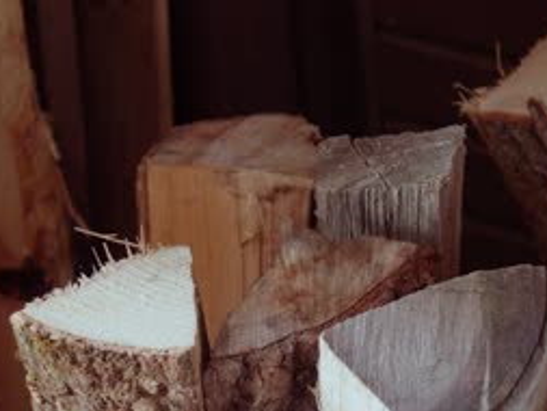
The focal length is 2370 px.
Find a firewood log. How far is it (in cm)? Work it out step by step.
Pixel: (394, 189)
Edge pixels: (318, 176), (459, 200)
Apparent span = sqrt((459 - 318)**2 + (200 - 176)**2) = 143 px
Physical span ~ 9.3 cm
Distance = focal length * physical span / apparent span = 2370 * 9.3 / 143 = 154.1 cm
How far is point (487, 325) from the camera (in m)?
1.365
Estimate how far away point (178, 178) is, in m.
1.590
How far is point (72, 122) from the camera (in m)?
1.810
